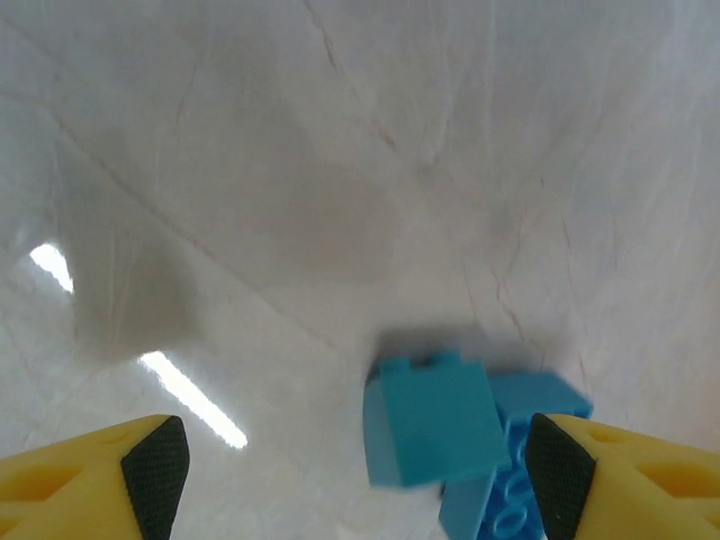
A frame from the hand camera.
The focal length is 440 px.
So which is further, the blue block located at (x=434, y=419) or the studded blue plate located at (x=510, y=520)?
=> studded blue plate
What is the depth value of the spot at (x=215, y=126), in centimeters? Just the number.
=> 9.2
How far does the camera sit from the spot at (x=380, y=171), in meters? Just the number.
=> 0.107
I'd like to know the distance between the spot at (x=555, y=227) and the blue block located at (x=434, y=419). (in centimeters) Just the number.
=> 6.6
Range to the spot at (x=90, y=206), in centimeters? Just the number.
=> 9.0
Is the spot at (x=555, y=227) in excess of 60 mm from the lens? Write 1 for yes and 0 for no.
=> 1
